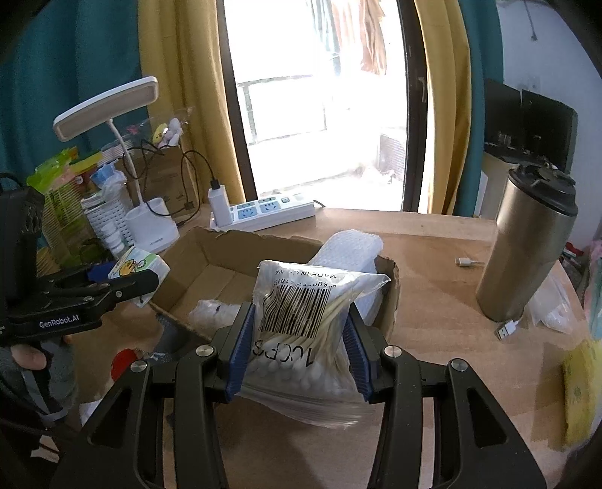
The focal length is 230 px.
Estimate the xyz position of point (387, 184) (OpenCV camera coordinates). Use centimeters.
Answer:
(84.7, -58.6, 202.5)

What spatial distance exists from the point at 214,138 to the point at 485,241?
0.606 metres

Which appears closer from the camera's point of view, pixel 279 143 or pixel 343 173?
pixel 279 143

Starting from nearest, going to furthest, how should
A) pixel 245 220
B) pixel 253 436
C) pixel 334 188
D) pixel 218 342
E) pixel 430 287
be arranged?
pixel 218 342 < pixel 253 436 < pixel 430 287 < pixel 245 220 < pixel 334 188

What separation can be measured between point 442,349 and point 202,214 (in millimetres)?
495

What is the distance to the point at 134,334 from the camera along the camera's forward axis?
0.241 meters

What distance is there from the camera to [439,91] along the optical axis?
54.2cm

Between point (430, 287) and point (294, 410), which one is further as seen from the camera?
point (430, 287)

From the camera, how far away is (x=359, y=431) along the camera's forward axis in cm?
14.2

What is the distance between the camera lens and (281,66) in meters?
1.343

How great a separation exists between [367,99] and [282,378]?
169.1 centimetres

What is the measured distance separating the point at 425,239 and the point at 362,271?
19.8 centimetres

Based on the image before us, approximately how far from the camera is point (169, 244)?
0.390 metres

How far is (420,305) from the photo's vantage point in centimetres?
23.3

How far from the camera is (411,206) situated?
1.187 metres

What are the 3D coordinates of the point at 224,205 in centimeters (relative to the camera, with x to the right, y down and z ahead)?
(-11.8, -6.6, 35.9)

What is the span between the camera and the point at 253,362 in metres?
0.107
